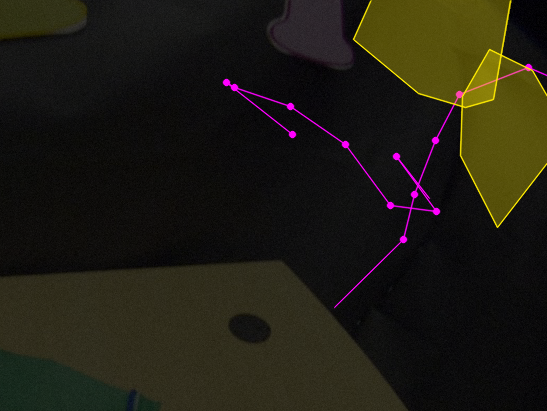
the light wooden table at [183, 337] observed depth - 347 mm
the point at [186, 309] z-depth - 399 mm
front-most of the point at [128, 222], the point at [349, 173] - The point at [128, 222]
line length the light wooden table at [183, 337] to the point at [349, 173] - 418 mm
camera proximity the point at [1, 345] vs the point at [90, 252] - The point at [1, 345]
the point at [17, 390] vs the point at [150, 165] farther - The point at [150, 165]
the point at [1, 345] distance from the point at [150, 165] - 315 mm
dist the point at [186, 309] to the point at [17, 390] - 240 mm
